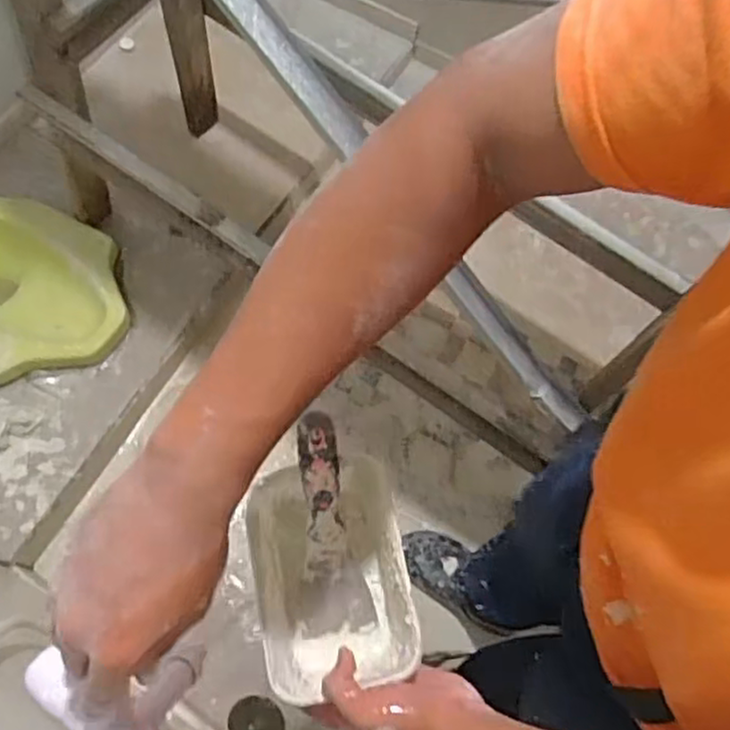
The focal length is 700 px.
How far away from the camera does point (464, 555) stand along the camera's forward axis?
4.458 feet

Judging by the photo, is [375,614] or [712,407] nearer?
[712,407]

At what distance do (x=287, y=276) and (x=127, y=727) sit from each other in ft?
0.927

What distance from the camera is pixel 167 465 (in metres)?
0.360

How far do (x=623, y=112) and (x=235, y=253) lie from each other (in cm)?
86.4

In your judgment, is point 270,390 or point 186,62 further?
point 186,62

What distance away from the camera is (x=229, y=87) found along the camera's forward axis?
1610 millimetres

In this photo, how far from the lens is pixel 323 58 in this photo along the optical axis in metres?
1.210

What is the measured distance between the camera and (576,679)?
0.957m

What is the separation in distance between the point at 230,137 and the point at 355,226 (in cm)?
140.2

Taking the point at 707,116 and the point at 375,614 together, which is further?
the point at 375,614

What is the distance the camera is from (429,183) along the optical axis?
35.5cm

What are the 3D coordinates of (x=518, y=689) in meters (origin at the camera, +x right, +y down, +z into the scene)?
(0.209, 0.441, 0.959)

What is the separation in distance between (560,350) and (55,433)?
1.083m

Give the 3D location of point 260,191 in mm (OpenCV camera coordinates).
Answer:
(-251, -415, 1685)

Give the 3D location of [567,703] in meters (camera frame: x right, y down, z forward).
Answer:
(0.269, 0.451, 0.938)

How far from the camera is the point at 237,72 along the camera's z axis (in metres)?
1.591

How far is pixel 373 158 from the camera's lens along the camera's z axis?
357mm

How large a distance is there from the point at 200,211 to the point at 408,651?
29.39 inches

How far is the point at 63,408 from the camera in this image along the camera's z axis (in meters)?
1.352

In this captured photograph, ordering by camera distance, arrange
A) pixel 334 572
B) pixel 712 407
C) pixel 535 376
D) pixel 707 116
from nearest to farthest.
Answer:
pixel 707 116 → pixel 712 407 → pixel 334 572 → pixel 535 376

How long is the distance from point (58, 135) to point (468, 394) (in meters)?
0.777

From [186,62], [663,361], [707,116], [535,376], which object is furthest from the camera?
[186,62]
